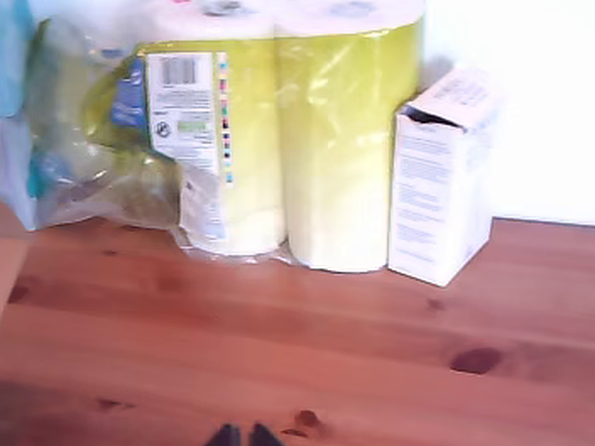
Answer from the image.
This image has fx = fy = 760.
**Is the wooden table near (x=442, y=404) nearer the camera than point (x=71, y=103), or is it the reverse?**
The wooden table near (x=442, y=404) is nearer the lens.

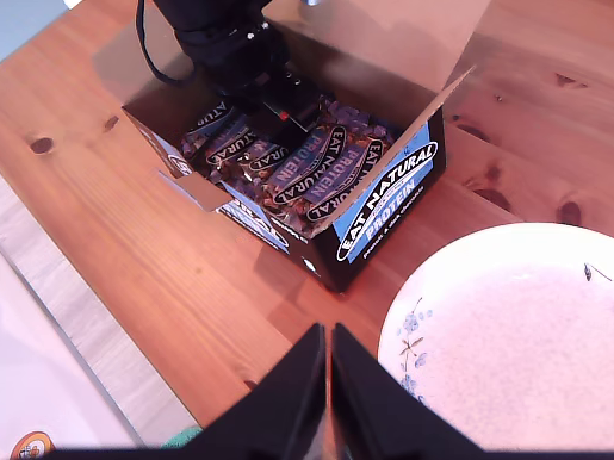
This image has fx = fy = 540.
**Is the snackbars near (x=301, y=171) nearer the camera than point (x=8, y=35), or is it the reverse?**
The snackbars near (x=301, y=171) is nearer the lens.

